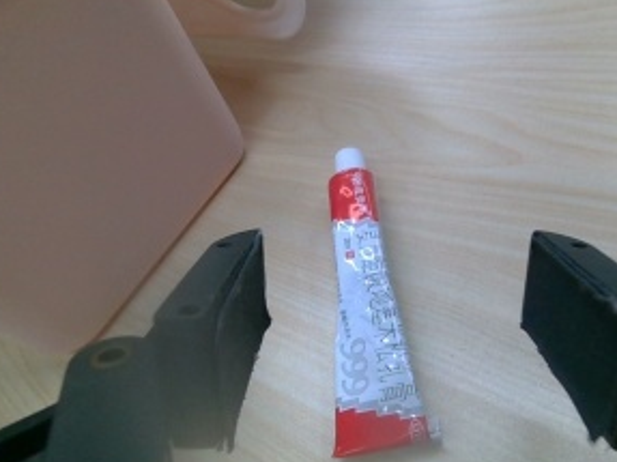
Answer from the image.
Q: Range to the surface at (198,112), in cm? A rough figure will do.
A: Looks like 23 centimetres.
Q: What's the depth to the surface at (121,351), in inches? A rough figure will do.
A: The depth is 3 inches.
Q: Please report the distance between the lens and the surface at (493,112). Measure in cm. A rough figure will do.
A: The surface at (493,112) sits about 22 centimetres away.
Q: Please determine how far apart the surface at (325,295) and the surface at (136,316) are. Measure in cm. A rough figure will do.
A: Roughly 9 centimetres in a straight line.
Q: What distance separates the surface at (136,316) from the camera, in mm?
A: About 221 millimetres.
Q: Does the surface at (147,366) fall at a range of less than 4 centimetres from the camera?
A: no
